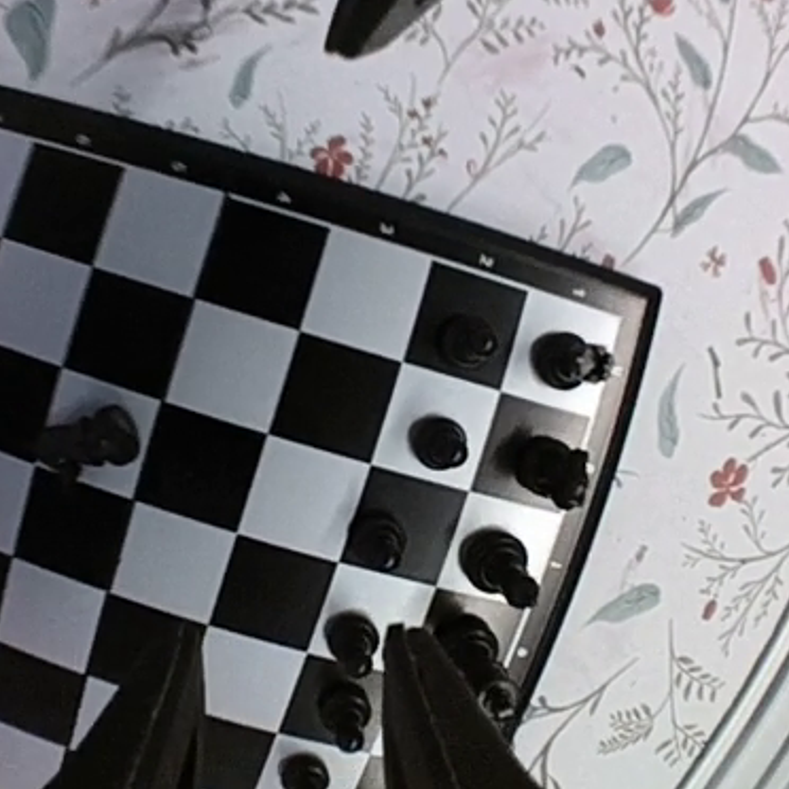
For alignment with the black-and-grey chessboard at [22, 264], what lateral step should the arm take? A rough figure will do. Roughly 8 cm to the left for the black-and-grey chessboard at [22, 264].
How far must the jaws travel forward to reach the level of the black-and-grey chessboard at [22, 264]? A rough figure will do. Estimated 13 cm.
